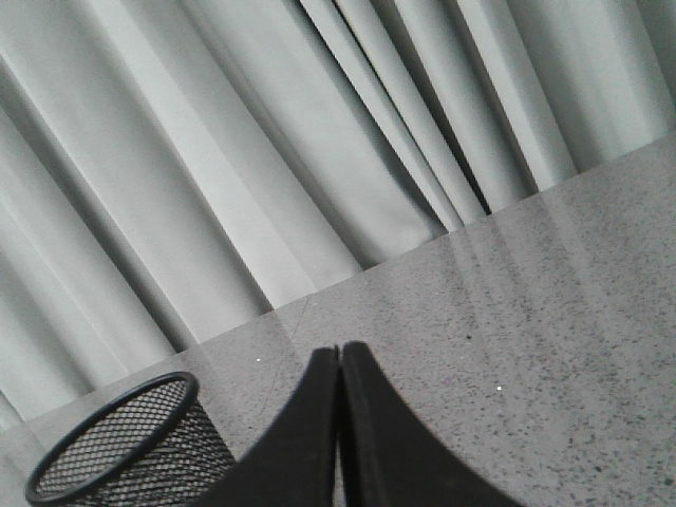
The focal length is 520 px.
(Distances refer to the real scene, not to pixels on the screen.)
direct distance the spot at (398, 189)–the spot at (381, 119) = 10 cm
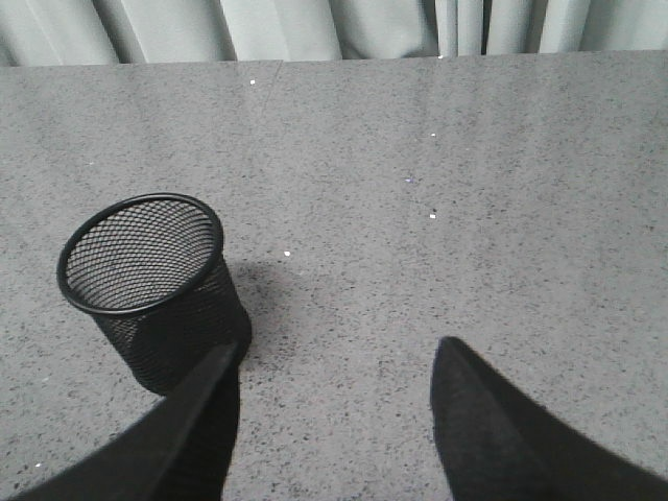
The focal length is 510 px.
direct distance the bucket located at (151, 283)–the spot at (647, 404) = 31 cm
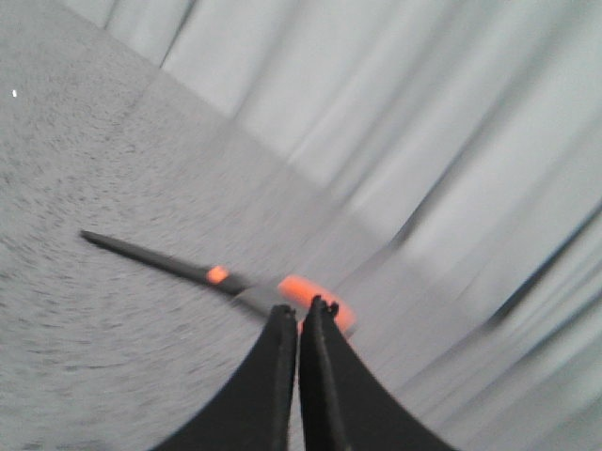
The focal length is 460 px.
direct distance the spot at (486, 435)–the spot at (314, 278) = 21 cm
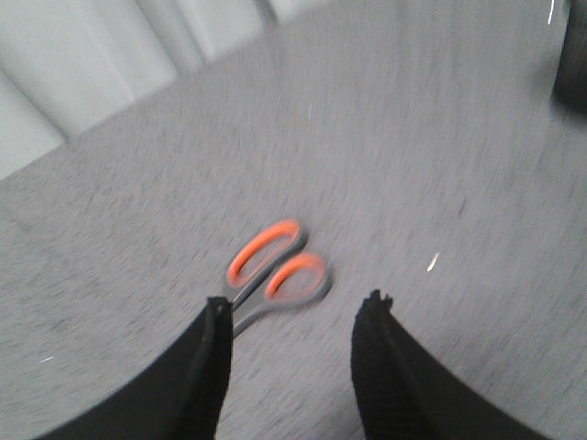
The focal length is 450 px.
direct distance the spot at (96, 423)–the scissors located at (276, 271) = 28 cm
